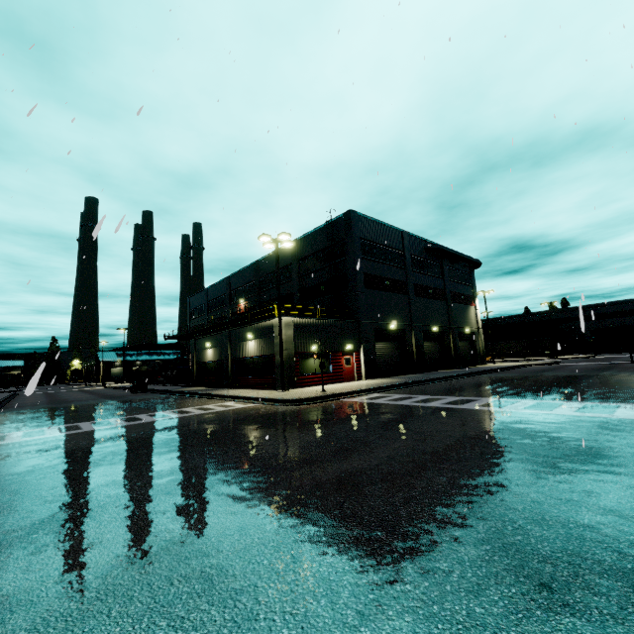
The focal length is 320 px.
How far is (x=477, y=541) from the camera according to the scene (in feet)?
10.7

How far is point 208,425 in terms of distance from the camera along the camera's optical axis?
11.0 m

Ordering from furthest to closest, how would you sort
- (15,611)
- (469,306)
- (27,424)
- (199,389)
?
1. (469,306)
2. (199,389)
3. (27,424)
4. (15,611)

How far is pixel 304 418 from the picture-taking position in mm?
11180

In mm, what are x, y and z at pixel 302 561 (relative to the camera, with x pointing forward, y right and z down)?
(3105, -141, 2392)

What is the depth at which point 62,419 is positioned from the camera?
595 inches

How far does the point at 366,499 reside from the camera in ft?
14.4

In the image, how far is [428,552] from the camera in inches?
123

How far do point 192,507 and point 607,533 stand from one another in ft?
16.1

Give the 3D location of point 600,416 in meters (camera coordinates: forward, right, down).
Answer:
(8.58, 7.68, 2.69)

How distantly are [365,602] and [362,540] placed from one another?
2.92 feet

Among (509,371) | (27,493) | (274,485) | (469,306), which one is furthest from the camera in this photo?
(469,306)

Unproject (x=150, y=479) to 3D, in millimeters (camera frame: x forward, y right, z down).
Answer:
(5754, -3030, 2958)

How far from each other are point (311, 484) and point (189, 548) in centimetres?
206

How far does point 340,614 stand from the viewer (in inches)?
95.3

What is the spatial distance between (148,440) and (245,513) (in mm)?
6431

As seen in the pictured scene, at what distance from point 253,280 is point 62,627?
3962cm

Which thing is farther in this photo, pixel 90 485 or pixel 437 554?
pixel 90 485

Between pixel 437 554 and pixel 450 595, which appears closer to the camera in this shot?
pixel 450 595

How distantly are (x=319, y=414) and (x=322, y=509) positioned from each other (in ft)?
25.4

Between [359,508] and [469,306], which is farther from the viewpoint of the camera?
[469,306]

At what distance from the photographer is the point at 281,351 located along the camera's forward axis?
20.1 m

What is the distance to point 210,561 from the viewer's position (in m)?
3.20
